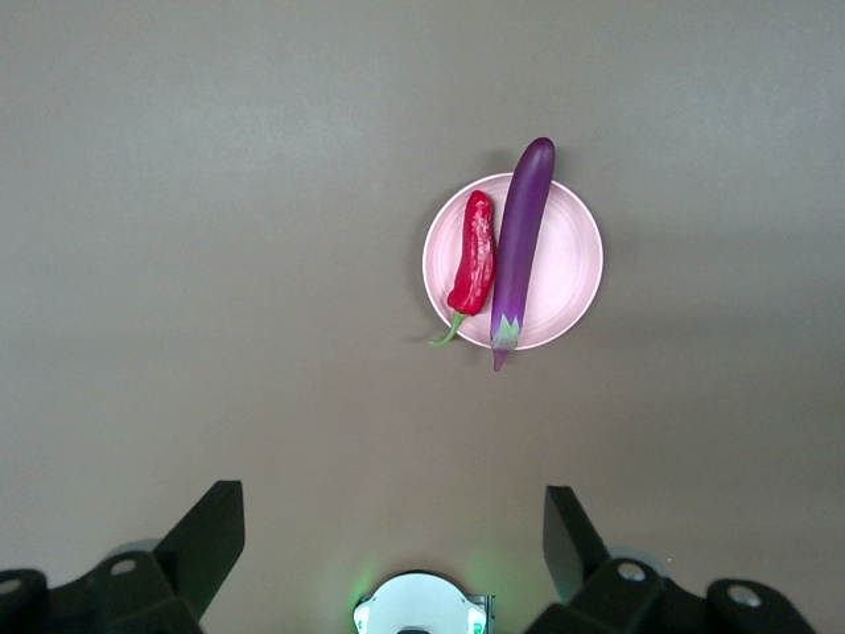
(1) lateral/vertical alignment correction for the purple eggplant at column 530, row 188
Give it in inches.
Solution: right 4.4 in, up 6.5 in
(2) How do I get my jaws over to the red chili pepper? Need all three directions. Give it in inches.
Solution: right 2.5 in, up 3.3 in, forward 15.7 in
